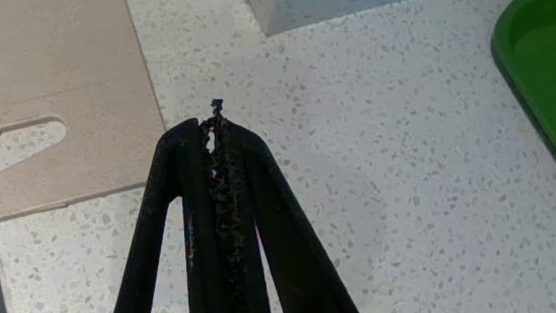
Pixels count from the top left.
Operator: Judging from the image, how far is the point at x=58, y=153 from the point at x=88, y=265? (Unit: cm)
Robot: Around 5.8 centimetres.
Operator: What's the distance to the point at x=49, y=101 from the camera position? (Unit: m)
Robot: Around 0.316 metres.
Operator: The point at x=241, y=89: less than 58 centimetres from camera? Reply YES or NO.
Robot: YES.
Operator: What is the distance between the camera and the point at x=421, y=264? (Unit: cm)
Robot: Around 32.1 centimetres.
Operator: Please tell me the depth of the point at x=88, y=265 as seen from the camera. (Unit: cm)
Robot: Around 28.8 centimetres.
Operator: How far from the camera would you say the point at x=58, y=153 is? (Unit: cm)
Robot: Around 30.5 centimetres.
